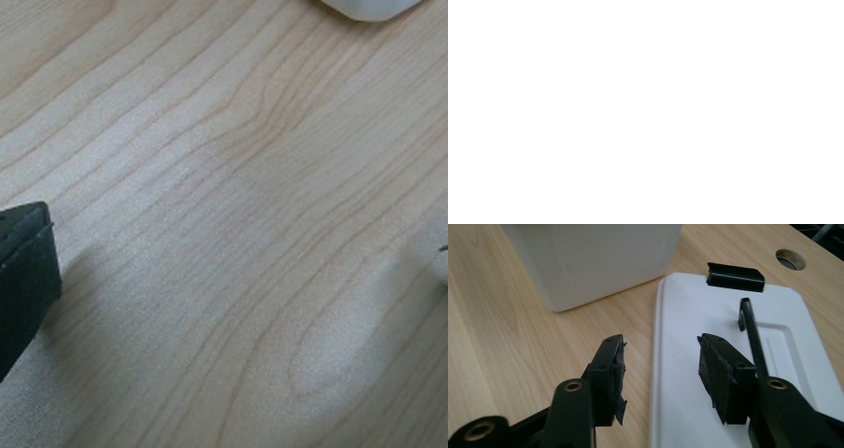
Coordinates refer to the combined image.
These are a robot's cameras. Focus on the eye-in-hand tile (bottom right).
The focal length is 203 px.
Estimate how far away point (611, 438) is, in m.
0.172
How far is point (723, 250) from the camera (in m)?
0.312
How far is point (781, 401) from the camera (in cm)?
6.0
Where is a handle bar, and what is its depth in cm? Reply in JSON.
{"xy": [754, 338], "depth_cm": 18.7}
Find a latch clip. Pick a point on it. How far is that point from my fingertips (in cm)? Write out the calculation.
Where the fingertips would meet: pixel (661, 351), depth ≈ 11.2 cm
Latch clip: pixel (735, 276), depth ≈ 23.3 cm
Ahead = object depth - fingertip depth = 23.3 - 11.2 = 12.1 cm
Right of the fingertips ≈ 9.5 cm
Down from the fingertips ≈ -7.8 cm
Total distance = sqrt(ahead^2 + right^2 + down^2) = sqrt(12.1^2 + 9.5^2 + (-7.8)^2) = 17.2 cm
